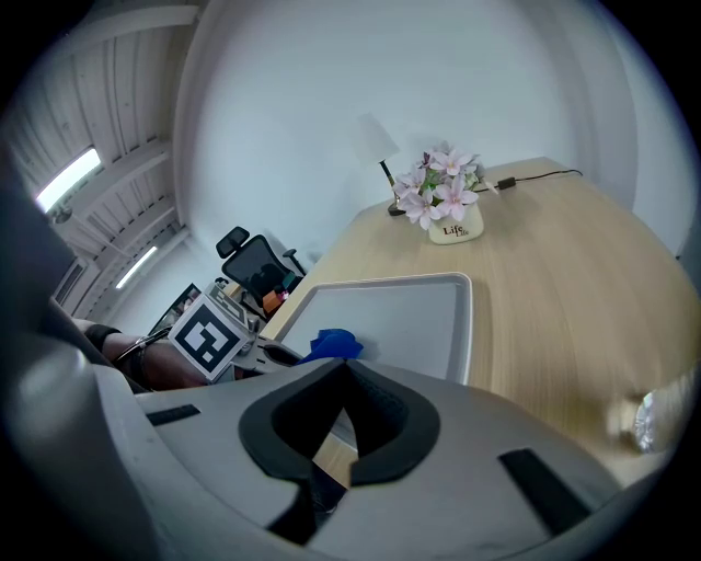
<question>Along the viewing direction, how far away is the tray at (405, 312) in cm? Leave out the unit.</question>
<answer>25.3</answer>
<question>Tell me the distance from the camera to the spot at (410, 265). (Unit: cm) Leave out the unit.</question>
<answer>35.7</answer>
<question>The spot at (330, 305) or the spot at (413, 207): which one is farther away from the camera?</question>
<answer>spot at (330, 305)</answer>
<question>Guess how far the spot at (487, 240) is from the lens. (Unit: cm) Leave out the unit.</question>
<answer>27.3</answer>
